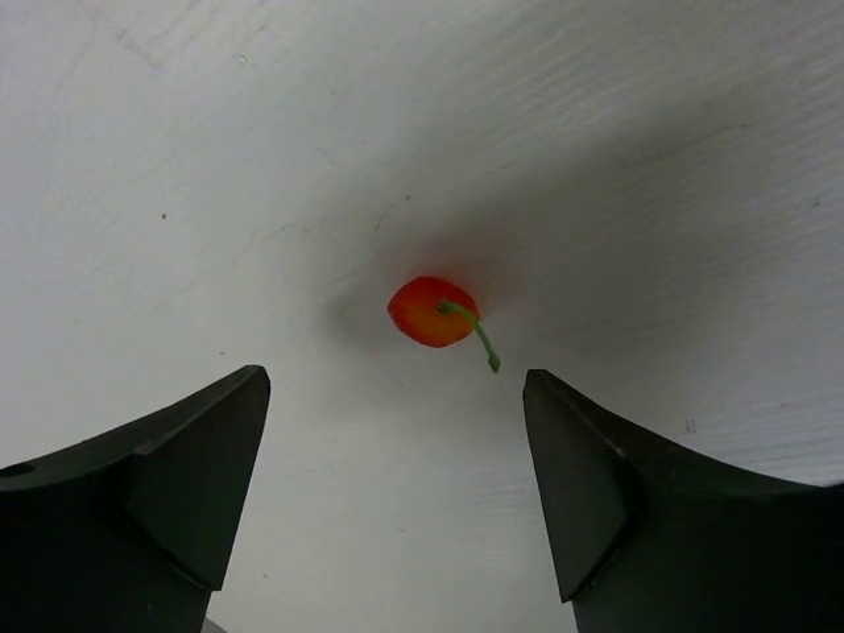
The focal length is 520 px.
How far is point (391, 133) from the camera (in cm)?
13.0
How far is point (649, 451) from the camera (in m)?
0.085
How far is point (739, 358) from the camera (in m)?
0.143
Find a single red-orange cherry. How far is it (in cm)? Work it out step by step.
Pixel: (429, 311)
Endpoints: (440, 347), (462, 288)
Size in the image = √((462 − 440)² + (347 − 288)²) = 63 px
True size ≈ 1.8 cm
Depth = focal length × true size ÷ size in the image = 520 × 1.8 ÷ 63 = 14.9 cm
